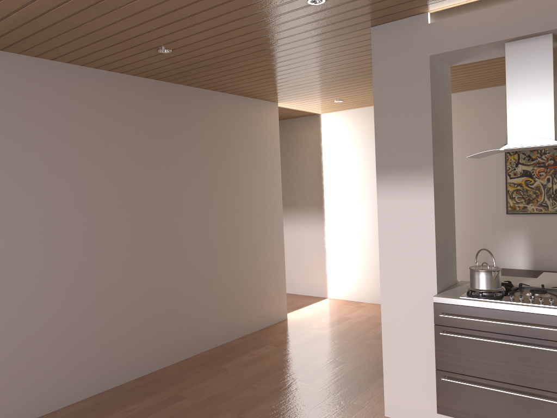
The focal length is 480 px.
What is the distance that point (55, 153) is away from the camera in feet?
12.3

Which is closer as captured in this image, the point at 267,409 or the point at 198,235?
the point at 267,409

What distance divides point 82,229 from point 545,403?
3.44m

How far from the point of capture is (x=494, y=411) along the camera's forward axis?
2.86 metres

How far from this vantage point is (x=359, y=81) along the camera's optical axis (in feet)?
16.3

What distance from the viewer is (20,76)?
11.6 feet

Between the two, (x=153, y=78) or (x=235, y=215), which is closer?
(x=153, y=78)

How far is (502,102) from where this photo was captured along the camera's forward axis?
5518 mm

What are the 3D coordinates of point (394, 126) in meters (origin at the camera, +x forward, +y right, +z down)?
(3.23, 0.78, -0.55)

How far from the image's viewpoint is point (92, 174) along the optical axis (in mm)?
3990

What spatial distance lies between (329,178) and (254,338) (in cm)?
270

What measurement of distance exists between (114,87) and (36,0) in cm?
156

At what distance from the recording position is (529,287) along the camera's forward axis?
3112 millimetres

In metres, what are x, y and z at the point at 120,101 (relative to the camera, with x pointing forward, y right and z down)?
(4.21, -1.38, -0.94)

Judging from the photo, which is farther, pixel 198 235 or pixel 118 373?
pixel 198 235

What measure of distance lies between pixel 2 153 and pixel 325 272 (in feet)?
15.6

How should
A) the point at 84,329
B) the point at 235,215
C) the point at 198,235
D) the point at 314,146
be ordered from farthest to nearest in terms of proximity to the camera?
the point at 314,146, the point at 235,215, the point at 198,235, the point at 84,329

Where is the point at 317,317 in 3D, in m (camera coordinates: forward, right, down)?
(6.07, 0.50, 1.37)

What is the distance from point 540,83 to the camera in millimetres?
2752

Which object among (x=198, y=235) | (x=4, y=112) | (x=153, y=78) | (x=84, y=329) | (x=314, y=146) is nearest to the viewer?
(x=4, y=112)

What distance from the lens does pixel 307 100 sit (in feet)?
19.3

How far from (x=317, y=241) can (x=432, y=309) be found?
407 cm

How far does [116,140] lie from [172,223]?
0.95m
